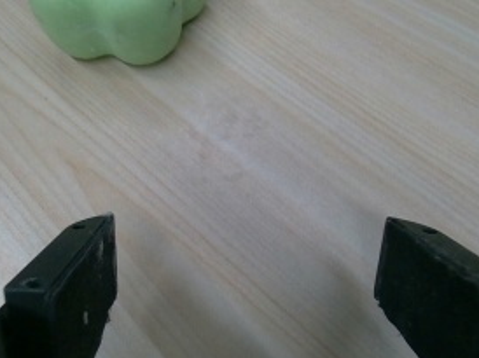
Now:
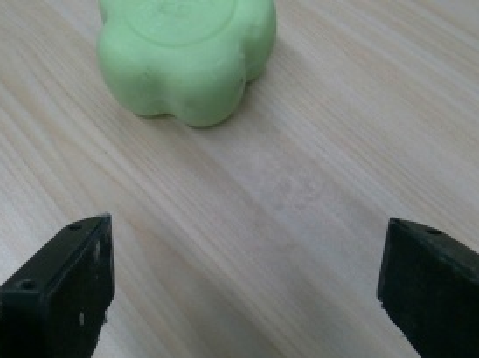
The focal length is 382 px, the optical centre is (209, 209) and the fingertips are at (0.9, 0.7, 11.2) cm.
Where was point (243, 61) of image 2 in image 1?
out of view
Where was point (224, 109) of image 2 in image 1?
[161, 39]
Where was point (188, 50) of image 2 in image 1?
out of view
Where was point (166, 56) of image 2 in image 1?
out of view
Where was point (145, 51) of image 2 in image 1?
out of view
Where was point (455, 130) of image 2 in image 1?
[408, 52]
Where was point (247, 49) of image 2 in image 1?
out of view
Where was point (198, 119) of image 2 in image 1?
[135, 52]
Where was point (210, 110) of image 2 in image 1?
[145, 39]
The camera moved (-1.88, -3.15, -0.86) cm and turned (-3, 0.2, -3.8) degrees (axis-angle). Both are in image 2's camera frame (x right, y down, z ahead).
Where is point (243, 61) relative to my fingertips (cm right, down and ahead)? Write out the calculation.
Same point in image 1: out of view, so can't triangulate
Depth by eye ≈ 12.6 cm
Right of the camera = (x − centre x) × depth ÷ focal length = (243 − 209) × 12.6 ÷ 382 = 1.1 cm
Down from the camera = (y − centre y) × depth ÷ focal length = (61 − 209) × 12.6 ÷ 382 = -4.9 cm
Offset = (right, down, depth) − fingertips = (1.1, -4.9, 12.6) − (0.9, 0.7, 11.2) = (0.2, -5.6, 1.4) cm
Is that point where the fingertips would close? no
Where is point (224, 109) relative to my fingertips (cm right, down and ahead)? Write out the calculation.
Same point in image 1: (161, 39)
Lens distortion: small
With the camera's turn undone = (161, 39) rotated by (3, -0.2, 3.8) degrees = (171, 11)
Parallax in y = 11 − 109 = -98 px
Pixels from centre = 11 − 209 = -198 px
Depth = (focal length × move down − pixels from centre × move ahead) ÷ parallax = (382 × (-3.15) − (-198) × (-0.86)) ÷ (-98) = (-1203.3 − 170.28) ÷ (-98) = -1373.58 ÷ (-98) = 14.0 cm
Right of the camera = (x − centre x) × depth ÷ focal length = (224 − 209) × 14.0 ÷ 382 = 0.5 cm
Down from the camera = (y − centre y) × depth ÷ focal length = (109 − 209) × 14.0 ÷ 382 = -3.7 cm
Offset = (right, down, depth) − fingertips = (0.5, -3.7, 14.0) − (0.9, 0.7, 11.2) = (-0.4, -4.4, 2.8) cm
Is that point where the fingertips would close? no
